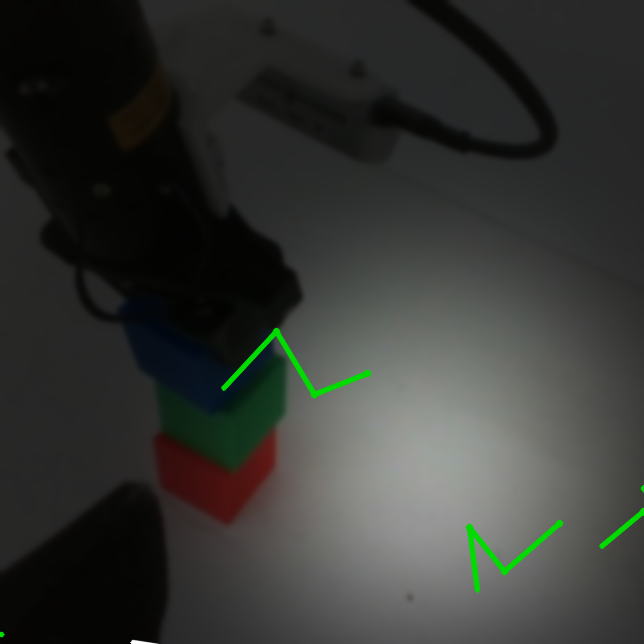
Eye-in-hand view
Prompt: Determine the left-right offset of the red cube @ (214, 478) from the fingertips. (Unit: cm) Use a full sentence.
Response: The sideways correction needed to align the end effector with the red cube @ (214, 478) is 9.7 cm to the left.

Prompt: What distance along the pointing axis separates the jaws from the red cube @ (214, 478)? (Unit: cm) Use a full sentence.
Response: Moving straight along its axis, the tool tip reaches the level of the red cube @ (214, 478) after 30.2 cm.

